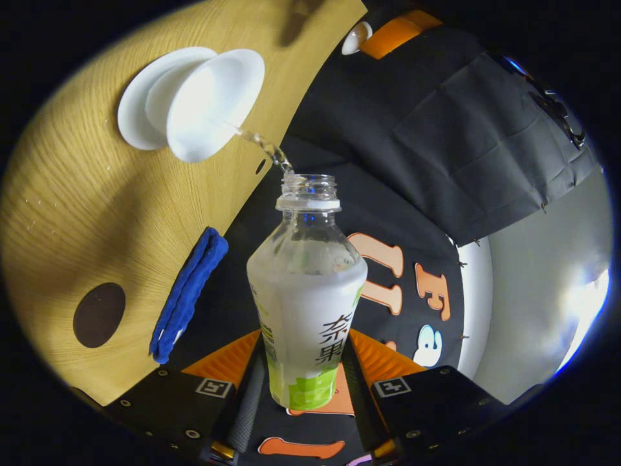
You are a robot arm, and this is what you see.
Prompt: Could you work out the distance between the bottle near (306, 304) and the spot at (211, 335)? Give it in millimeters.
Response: Just about 394 millimeters.

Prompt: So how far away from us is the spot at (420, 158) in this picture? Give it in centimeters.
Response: It's 77.9 centimeters away.

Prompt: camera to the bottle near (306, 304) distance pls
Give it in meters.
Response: About 0.072 meters from the camera.

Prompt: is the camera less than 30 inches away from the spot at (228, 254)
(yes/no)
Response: yes

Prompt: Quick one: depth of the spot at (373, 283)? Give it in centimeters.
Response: I'd say 57.3 centimeters.

